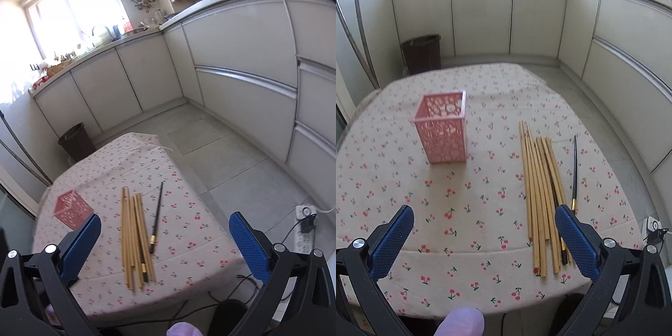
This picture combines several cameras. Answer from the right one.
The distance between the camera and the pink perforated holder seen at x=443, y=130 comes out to 24 cm.
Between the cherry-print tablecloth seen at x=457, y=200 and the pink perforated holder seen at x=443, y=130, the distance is 11 cm.
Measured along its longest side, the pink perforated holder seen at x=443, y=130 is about 12 cm.
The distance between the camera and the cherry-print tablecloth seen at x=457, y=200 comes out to 26 cm.
